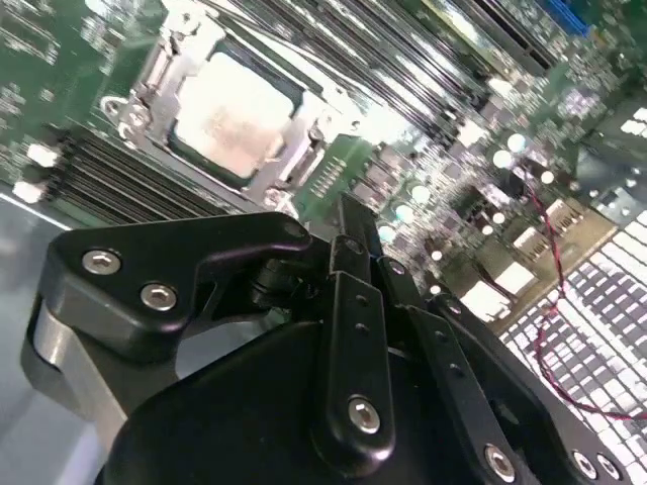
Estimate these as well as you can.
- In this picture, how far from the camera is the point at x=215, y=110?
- 17.5 cm
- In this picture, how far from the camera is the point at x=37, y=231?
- 18.7 cm
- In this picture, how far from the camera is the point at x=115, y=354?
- 7.0 cm
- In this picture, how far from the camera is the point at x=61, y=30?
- 16.5 cm
